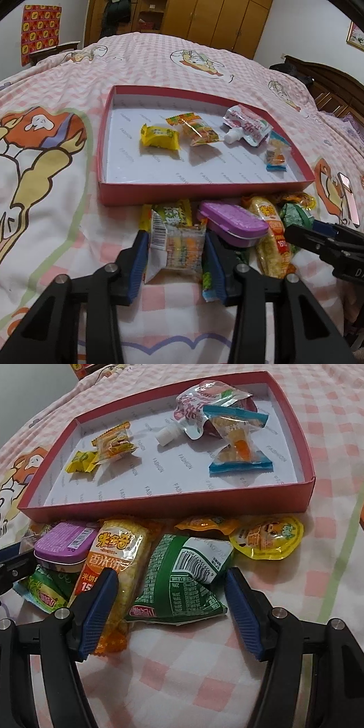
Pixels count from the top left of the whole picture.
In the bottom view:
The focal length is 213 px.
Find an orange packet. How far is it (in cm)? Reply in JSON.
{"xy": [207, 523], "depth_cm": 12.6}
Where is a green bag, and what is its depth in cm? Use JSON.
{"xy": [190, 578], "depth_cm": 10.2}
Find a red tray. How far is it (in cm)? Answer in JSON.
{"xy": [172, 506], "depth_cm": 13.6}
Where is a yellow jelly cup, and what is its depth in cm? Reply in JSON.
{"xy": [269, 539], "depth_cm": 11.1}
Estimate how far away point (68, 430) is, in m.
0.271
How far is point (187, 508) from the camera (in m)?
0.136
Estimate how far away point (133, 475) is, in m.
0.198
